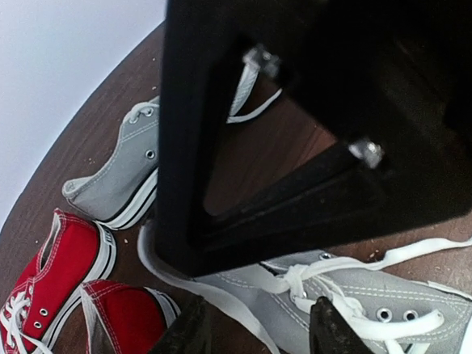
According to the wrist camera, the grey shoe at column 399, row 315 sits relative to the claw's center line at 3.6 centimetres down.
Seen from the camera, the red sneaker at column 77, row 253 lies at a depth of 19.9 centimetres.
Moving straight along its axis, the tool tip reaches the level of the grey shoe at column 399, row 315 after 1.4 centimetres.
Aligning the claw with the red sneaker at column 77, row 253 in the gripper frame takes 16.2 centimetres to the left and 6.5 centimetres down.
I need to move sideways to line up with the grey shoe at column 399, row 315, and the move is 7.7 centimetres to the right.
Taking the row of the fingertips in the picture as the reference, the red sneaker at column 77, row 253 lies above it.
